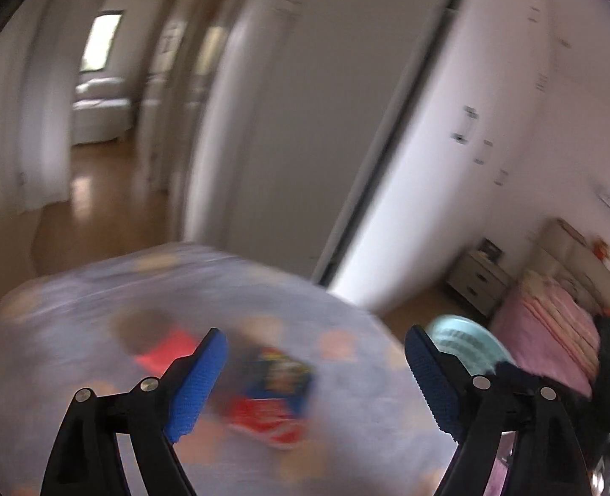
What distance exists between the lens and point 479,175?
1.087 metres

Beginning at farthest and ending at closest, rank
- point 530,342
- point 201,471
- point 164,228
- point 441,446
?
point 164,228, point 530,342, point 441,446, point 201,471

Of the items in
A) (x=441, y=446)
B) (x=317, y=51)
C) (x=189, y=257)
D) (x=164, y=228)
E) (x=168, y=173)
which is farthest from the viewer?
(x=168, y=173)

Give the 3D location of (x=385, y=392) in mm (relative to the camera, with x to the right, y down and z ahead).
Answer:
(87, 159, 245)

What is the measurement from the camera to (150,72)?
192.1cm

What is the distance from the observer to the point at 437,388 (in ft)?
0.232

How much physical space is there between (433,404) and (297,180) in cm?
71.4

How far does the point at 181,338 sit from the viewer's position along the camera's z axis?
0.200 m

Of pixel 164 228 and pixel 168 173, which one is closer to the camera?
pixel 164 228

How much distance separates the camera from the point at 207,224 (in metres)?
1.051

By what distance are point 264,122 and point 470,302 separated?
2055 mm

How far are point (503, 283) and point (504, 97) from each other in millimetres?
1485

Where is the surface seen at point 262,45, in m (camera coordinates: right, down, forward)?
(-0.155, -0.706, 0.700)

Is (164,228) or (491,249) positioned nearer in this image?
(164,228)

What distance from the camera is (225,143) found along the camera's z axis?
0.880 m

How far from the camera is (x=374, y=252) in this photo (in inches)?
30.06

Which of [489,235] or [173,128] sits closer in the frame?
[173,128]

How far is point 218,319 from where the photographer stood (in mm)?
253

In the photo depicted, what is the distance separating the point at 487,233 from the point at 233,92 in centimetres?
229.2

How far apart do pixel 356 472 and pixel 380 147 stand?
1.858 ft

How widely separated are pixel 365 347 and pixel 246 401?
0.166 m

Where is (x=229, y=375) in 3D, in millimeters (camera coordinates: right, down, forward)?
(-69, 114, 209)

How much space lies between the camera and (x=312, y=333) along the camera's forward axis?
28.5cm
